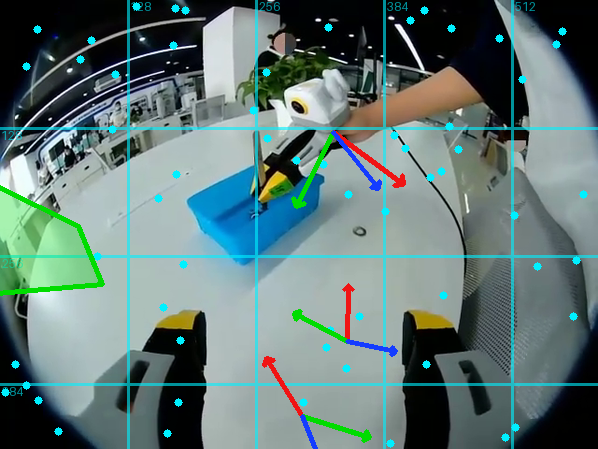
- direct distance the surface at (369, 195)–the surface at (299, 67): 21 inches.
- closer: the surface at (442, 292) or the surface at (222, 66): The surface at (442, 292).
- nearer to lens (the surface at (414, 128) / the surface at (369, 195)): The surface at (369, 195).
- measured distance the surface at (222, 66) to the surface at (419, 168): 132 inches.
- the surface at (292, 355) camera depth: 6 inches.
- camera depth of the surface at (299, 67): 20 inches.
